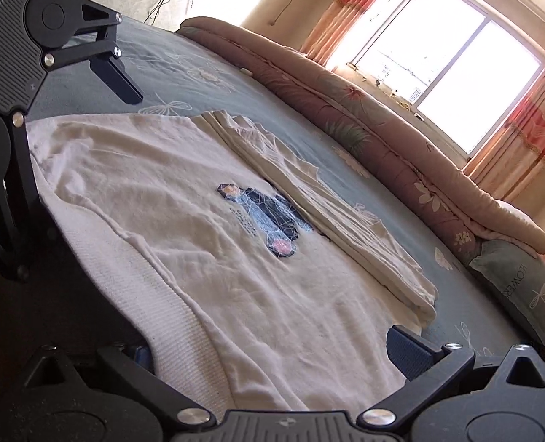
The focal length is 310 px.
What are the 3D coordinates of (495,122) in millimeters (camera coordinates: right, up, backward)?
(1879, 909, -2104)

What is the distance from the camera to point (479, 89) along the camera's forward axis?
2.124 m

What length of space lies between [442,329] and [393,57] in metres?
2.786

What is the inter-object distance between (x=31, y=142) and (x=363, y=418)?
0.291m

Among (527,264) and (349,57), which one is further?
(349,57)

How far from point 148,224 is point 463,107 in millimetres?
2835

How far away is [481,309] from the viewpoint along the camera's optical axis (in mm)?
614

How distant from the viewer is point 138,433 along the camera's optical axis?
0.045m

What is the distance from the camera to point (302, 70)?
3.721ft

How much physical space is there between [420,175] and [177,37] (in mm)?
1108

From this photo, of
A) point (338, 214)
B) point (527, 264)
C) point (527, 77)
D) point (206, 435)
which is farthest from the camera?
point (527, 77)

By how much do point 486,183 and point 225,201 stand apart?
8.145 feet

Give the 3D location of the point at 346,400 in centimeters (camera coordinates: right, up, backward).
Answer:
(5.2, -12.6, -19.2)

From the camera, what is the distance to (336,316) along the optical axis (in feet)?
0.889

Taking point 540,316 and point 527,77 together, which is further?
point 527,77

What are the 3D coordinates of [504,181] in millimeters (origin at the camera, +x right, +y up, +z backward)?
(1828, 367, -1985)

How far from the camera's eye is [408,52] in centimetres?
237.1

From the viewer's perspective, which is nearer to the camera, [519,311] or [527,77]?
[519,311]

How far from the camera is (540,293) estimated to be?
2.256ft

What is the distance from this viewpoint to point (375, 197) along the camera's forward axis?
2.496ft

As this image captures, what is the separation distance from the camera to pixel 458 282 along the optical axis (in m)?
0.648

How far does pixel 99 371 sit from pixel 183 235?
16.9cm

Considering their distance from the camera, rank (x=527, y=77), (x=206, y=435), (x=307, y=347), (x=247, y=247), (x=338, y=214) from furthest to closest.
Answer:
(x=527, y=77), (x=338, y=214), (x=247, y=247), (x=307, y=347), (x=206, y=435)
